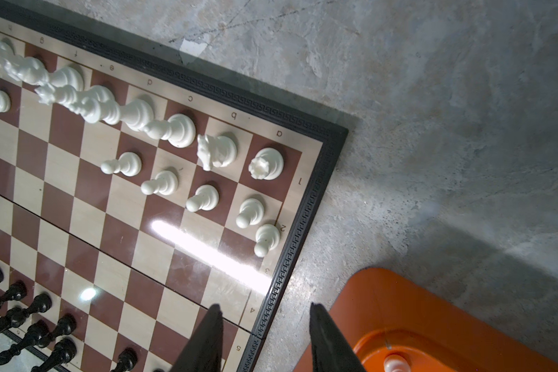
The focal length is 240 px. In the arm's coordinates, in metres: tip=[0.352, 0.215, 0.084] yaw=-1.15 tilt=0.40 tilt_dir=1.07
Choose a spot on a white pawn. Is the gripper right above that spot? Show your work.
White pawn: at (267, 239)
Spot straight below the gripper: (285, 250)
Error right in the image ≈ -0.012 m
Error up in the image ≈ 0.008 m
Image right, in the arm's axes = (cos(yaw), sin(yaw)) = (cos(-1.15), sin(-1.15)) = (0.408, -0.913)
Image up, in the arm's axes = (-sin(yaw), cos(yaw)) = (0.913, 0.408)
Move = error right × image right + error up × image up = -0.012 × (0.408, -0.913) + 0.008 × (0.913, 0.408) = (0.002, 0.014) m
Target = tip + move = (0.352, 0.215) + (0.002, 0.014) = (0.354, 0.229) m
Length of the move = √(0.002² + 0.014²) = 0.014 m
Lined up (within 0.02 m)? 0.014 < 0.02, so yes
